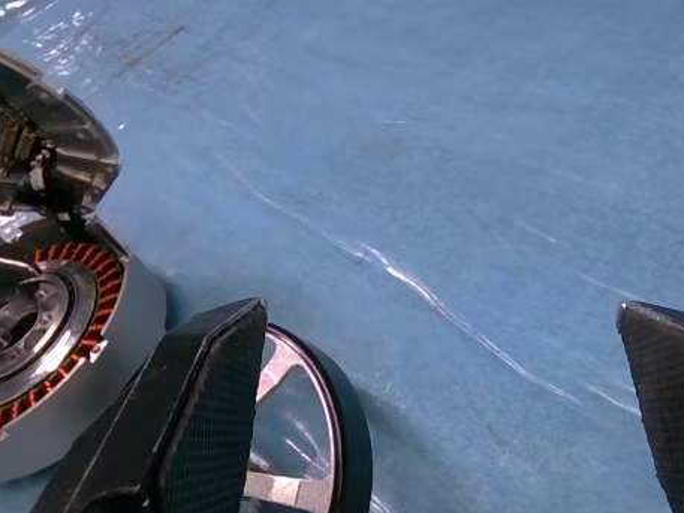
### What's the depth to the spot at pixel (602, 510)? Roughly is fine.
~6 inches

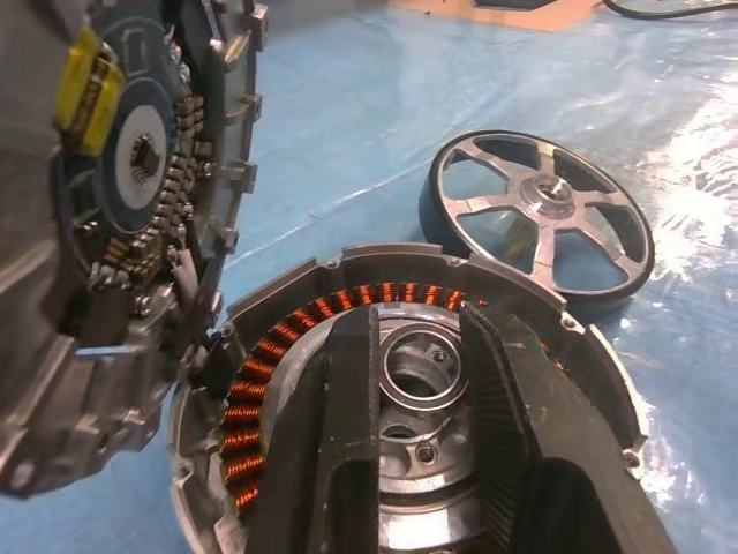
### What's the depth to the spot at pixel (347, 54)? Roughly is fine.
~17 inches

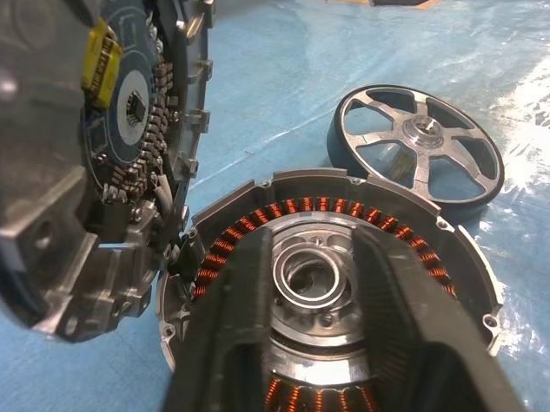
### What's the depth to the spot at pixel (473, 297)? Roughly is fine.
~4 inches

